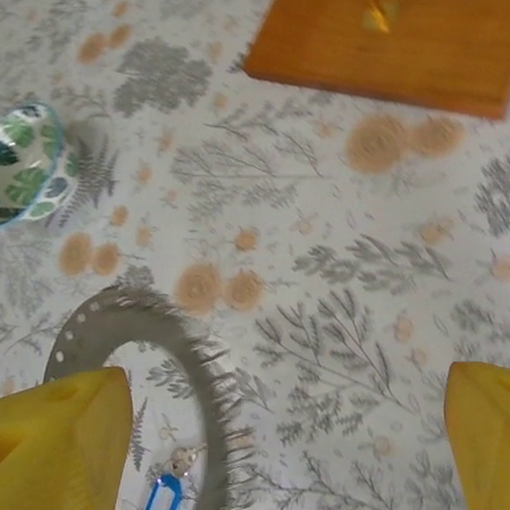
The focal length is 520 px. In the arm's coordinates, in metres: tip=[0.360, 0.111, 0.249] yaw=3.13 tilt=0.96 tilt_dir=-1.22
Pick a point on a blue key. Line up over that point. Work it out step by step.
Blue key: pixel (167, 492)
Where the gripper would land: (479, 411)
Gap right in the image ≈ -0.210 m
Gap up in the image ≈ -0.044 m
Image right, in the arm's axes = (cos(yaw), sin(yaw)) = (cos(3.13), sin(3.13)) = (-1.000, 0.012)
Image up, in the arm's axes = (-sin(yaw), cos(yaw)) = (-0.012, -1.000)
Move = gap right * image right + gap up * image up = -0.210 * (-1.000, 0.012) + (-0.044) * (-0.012, -1.000) = (0.211, 0.041) m
New position = tip + move = (0.360, 0.111) + (0.211, 0.041) = (0.571, 0.152) m
Distance to move = sqrt(0.211^2 + 0.041^2) = 0.215 m
Lined up already (within 0.02 m)? 0.215 >= 0.02, so no
